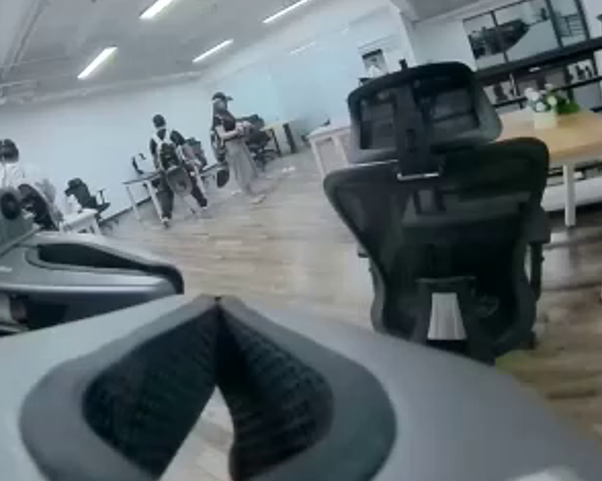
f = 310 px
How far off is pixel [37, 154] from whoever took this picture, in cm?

Somewhere near 397 centimetres.

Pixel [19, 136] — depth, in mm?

I'd estimate 3657 millimetres.

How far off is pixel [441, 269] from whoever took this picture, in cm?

It's 87 centimetres away.

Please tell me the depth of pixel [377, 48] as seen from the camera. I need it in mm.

Close to 5519 millimetres.

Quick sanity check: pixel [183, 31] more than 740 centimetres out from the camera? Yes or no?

No.

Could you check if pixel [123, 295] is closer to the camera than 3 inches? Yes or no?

No.

